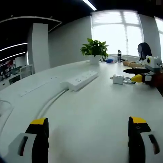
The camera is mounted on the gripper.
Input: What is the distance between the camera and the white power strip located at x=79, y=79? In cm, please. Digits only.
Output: 30.0
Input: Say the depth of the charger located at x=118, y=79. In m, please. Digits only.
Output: 0.278
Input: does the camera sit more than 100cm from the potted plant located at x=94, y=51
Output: no
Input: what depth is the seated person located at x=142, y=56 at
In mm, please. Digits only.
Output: 655
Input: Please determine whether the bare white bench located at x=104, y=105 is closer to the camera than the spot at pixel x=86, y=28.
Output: yes
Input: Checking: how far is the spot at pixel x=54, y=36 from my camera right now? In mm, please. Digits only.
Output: 2794
